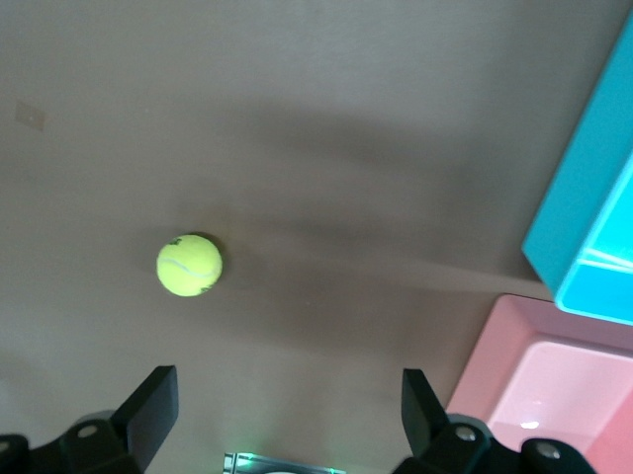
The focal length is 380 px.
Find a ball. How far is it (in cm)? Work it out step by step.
Location: (188, 264)
Endpoints: (161, 284), (216, 247)
Size in pixels = sqrt((216 - 161)^2 + (284 - 247)^2) = 66 px
Physical size ≈ 6.9 cm
Distance from the camera = focal length * physical size / size in pixels = 380 * 6.9 / 66 = 39.7 cm
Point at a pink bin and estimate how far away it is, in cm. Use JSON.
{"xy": [525, 386], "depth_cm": 50.6}
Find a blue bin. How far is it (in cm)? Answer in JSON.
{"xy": [584, 198], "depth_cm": 33.4}
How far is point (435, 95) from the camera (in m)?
0.367
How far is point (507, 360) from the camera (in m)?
0.398
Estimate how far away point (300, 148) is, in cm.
39.6
